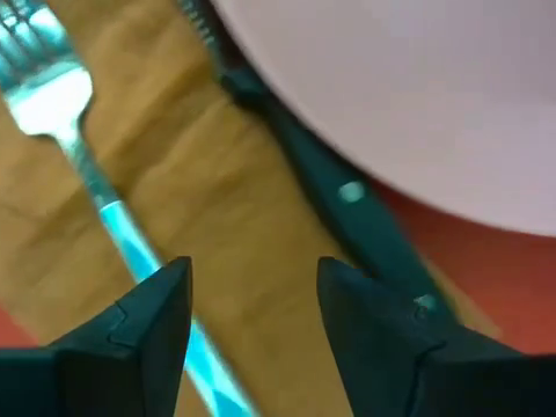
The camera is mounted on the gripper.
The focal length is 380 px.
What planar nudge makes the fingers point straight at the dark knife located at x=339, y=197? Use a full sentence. To center the dark knife located at x=339, y=197 on the tool axis, the gripper moves 24 millimeters to the right and 21 millimeters up.
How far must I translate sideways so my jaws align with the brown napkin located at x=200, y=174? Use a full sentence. The lateral move that lines the hand up with the brown napkin located at x=200, y=174 is 18 millimeters to the left.
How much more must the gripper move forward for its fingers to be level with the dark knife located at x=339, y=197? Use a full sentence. The dark knife located at x=339, y=197 lies ahead of the gripper tips, along the gripper axis, by 10 millimeters.
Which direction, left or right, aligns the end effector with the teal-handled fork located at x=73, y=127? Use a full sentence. Compared with the jaws, the teal-handled fork located at x=73, y=127 is off to the left.
